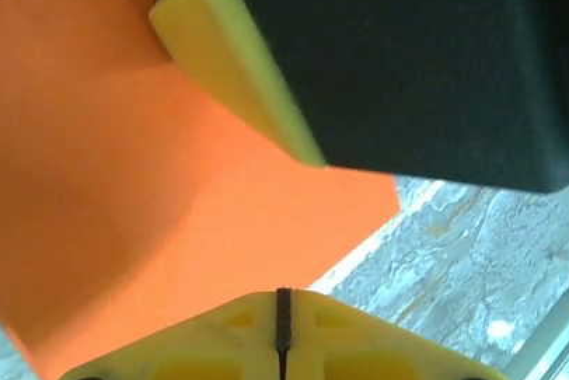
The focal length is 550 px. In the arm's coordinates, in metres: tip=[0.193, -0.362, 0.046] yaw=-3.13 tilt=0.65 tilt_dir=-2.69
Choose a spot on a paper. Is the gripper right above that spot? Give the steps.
Paper: at (72, 129)
Where the gripper would land: (195, 252)
Gap right in the picture ~ -0.025 m
Gap up in the picture ~ 0.031 m
Picture right, in the arm's axes = (cos(yaw), sin(yaw)) = (cos(-3.13), sin(-3.13)) = (-1.000, -0.012)
Picture up, in the arm's axes = (-sin(yaw), cos(yaw)) = (0.012, -1.000)
Move = gap right * picture right + gap up * picture up = -0.025 * (-1.000, -0.012) + 0.031 * (0.012, -1.000) = (0.025, -0.031) m
New position = tip + move = (0.193, -0.362) + (0.025, -0.031) = (0.218, -0.393) m
Distance to move = sqrt(0.025**2 + (-0.031)**2) = 0.040 m
Lined up (within 0.02 m)? 0.040 >= 0.02, so no
